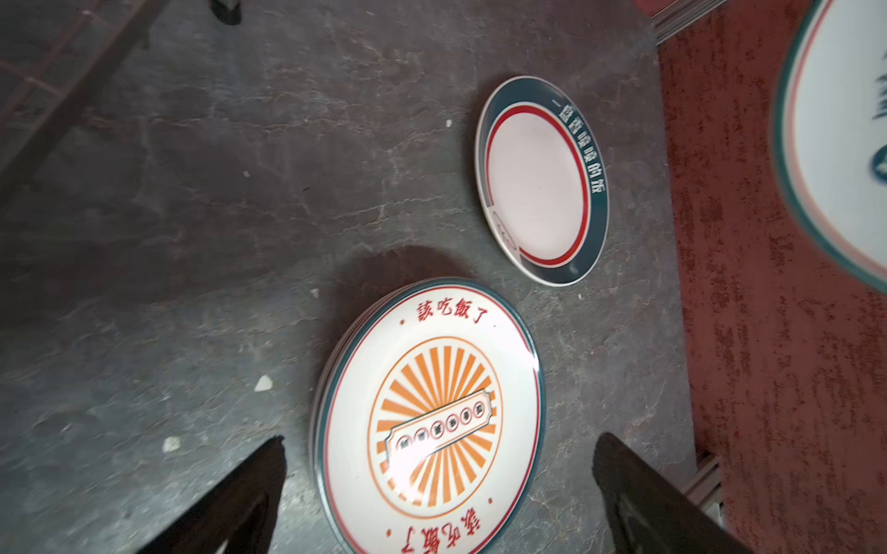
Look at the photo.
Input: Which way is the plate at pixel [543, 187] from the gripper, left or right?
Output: right
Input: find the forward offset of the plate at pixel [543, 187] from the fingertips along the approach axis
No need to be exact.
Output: 28 cm
